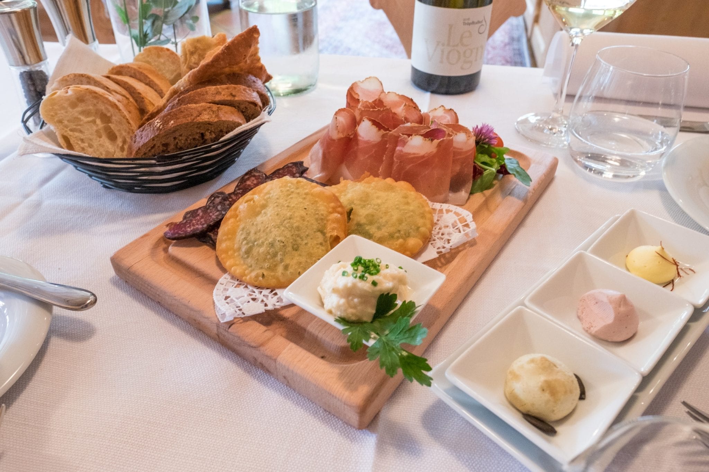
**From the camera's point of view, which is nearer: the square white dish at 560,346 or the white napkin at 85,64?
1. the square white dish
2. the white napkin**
1

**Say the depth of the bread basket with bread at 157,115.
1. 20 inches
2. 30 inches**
1

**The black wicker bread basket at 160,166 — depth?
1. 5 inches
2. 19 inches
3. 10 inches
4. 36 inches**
2

